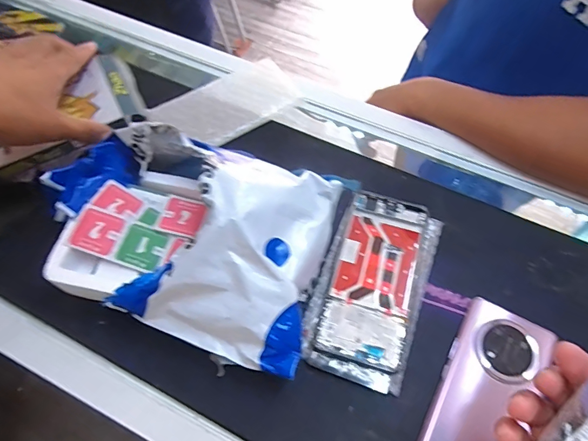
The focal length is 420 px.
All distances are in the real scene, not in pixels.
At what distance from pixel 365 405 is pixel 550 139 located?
1.045 ft

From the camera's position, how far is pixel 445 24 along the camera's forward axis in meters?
0.705

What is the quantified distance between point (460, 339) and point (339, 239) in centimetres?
13.6

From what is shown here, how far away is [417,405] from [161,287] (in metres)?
0.219

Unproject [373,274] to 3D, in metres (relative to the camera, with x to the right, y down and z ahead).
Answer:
(0.072, 0.049, 0.373)

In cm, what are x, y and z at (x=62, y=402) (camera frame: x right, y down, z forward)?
(-71.5, 56.5, 132.4)

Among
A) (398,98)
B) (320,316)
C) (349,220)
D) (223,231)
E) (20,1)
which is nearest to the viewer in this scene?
(223,231)

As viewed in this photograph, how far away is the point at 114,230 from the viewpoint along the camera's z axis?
14.17 inches

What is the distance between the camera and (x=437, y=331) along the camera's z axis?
35.8 cm

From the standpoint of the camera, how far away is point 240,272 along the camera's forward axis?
0.311 meters

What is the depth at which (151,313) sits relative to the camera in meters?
0.329

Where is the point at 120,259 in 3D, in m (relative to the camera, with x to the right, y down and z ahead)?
(-0.145, 0.032, 0.355)

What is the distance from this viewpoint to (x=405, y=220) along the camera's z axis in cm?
40.2

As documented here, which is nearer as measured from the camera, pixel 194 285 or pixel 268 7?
pixel 194 285

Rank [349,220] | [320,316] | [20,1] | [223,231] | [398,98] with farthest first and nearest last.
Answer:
1. [20,1]
2. [398,98]
3. [349,220]
4. [320,316]
5. [223,231]

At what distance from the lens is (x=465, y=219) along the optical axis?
0.418m

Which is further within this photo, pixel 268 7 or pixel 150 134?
pixel 268 7

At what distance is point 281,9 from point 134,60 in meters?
1.639

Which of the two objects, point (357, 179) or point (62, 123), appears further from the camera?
point (357, 179)

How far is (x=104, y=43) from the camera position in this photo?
2.677ft

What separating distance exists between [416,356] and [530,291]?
0.416 feet

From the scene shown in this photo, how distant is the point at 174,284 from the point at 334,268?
141 millimetres

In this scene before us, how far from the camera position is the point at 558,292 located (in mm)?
374
